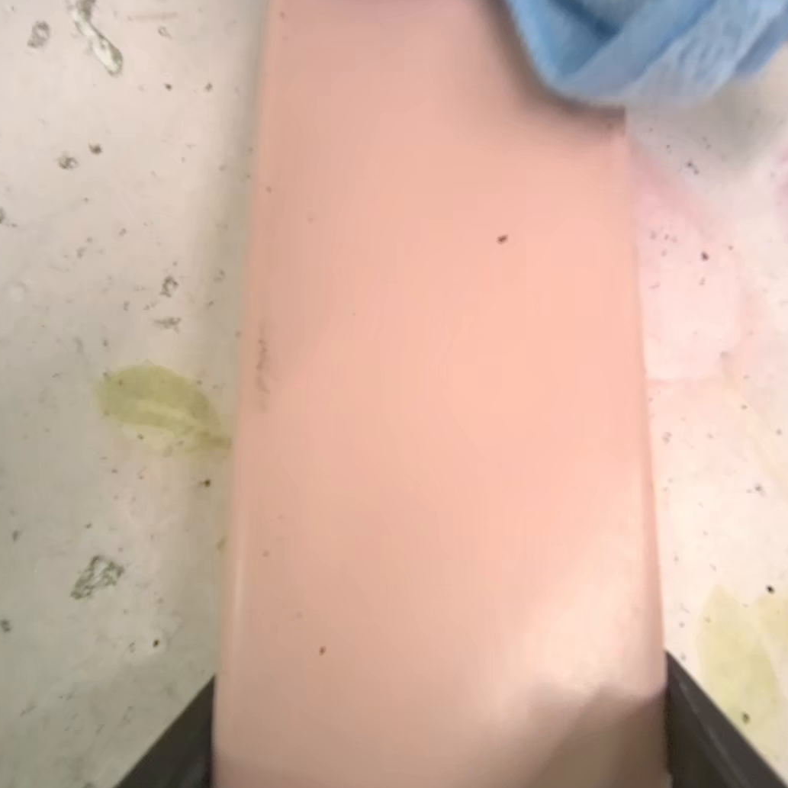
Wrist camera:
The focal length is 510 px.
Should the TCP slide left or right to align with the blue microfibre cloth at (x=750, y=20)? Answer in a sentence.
It's right for the blue microfibre cloth at (x=750, y=20).

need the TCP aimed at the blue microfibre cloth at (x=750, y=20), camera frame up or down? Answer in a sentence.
Nudge it up.

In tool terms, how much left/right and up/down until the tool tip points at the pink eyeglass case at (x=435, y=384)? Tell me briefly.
0.1 inches to the left and 2.0 inches up.

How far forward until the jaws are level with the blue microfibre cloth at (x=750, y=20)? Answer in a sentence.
That'd be 1.3 inches.

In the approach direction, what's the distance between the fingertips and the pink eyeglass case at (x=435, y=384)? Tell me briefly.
0.7 inches forward.

